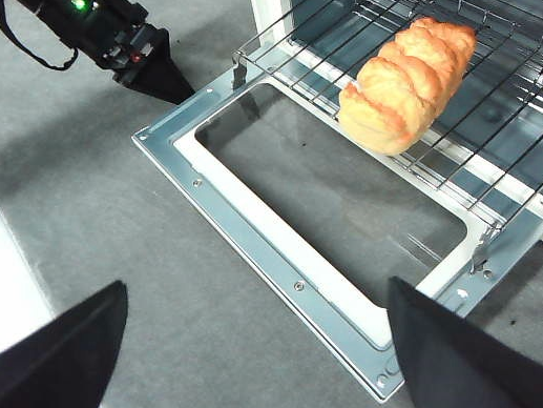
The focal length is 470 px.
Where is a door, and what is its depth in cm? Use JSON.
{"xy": [258, 235], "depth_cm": 37.2}
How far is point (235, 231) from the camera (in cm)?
37.8
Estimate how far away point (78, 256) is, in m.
0.410
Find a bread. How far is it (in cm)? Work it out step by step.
Pixel: (405, 86)
Edge pixels: (354, 142), (461, 25)
Span in pixels = √((461 − 354)² + (142 − 25)²) = 159 px
Actual span ≈ 10.2 cm
Depth = focal length × actual span ÷ span in pixels = 470 × 10.2 ÷ 159 = 30.2 cm
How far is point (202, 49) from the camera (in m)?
0.537
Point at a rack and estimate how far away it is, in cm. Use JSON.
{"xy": [500, 130], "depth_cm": 38.5}
